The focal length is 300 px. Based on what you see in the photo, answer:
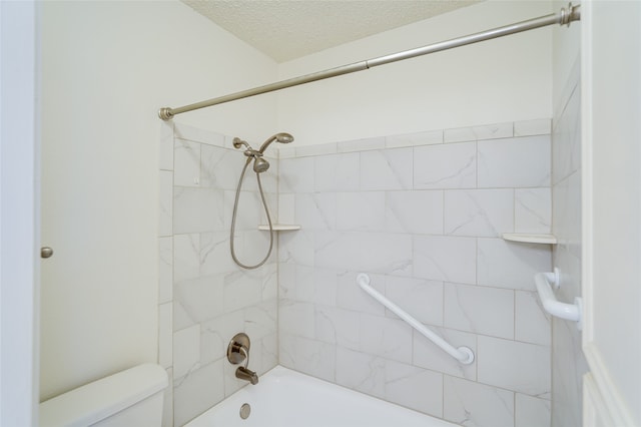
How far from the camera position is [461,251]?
1363mm

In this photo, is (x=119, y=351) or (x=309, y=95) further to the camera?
(x=309, y=95)

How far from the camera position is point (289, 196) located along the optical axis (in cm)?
185

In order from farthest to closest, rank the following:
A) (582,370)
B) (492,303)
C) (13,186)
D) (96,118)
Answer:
(492,303) → (96,118) → (582,370) → (13,186)

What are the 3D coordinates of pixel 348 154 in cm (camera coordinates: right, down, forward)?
(15, -33, 166)

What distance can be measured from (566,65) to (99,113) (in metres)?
1.56

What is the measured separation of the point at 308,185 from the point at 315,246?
0.36 m

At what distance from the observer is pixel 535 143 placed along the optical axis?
4.01 feet

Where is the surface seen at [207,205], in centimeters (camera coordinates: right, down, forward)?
(-55, -4, 144)

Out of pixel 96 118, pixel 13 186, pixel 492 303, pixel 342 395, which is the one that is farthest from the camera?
pixel 342 395

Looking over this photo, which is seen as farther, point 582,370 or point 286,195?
point 286,195

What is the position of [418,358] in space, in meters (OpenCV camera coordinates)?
(0.48, 0.71, 1.45)

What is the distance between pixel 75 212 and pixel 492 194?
63.5 inches

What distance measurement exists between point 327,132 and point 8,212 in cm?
149

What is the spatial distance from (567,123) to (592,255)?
615mm

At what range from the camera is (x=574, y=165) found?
742 millimetres

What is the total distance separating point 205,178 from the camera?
1.43 metres

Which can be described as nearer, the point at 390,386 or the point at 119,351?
the point at 119,351

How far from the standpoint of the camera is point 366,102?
1646 millimetres

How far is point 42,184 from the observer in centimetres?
92

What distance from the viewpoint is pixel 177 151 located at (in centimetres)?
131

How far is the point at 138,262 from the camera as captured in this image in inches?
46.4

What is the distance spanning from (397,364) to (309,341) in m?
0.52
